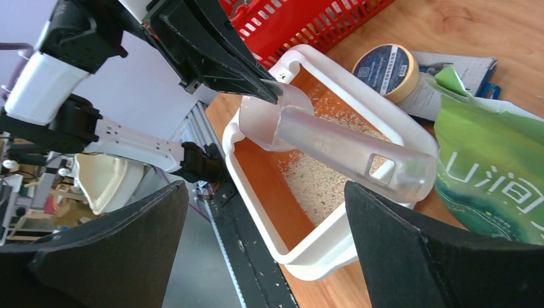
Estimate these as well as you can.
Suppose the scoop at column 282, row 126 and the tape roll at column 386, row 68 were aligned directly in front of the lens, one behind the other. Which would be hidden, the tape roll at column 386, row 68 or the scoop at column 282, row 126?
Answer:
the tape roll
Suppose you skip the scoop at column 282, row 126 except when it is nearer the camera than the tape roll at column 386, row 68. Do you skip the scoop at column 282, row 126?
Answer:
no
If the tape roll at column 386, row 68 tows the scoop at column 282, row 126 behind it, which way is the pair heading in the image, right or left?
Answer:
right
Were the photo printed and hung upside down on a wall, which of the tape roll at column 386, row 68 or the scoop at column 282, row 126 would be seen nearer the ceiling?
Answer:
the scoop
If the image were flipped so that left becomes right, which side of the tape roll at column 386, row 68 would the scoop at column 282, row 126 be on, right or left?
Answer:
right
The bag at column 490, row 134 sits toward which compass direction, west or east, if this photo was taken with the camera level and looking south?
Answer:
west
